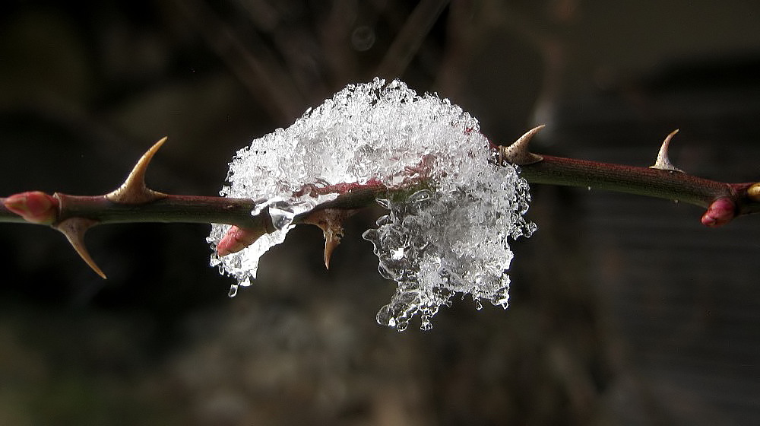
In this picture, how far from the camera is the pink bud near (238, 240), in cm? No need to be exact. 10 centimeters
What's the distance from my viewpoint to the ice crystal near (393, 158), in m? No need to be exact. 0.11 meters
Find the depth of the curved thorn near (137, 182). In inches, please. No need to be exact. 4 inches
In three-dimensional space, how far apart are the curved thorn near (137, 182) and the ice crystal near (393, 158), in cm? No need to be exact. 3 centimeters
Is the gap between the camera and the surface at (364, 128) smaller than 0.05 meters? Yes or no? no
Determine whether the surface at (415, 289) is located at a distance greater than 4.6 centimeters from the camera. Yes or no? yes
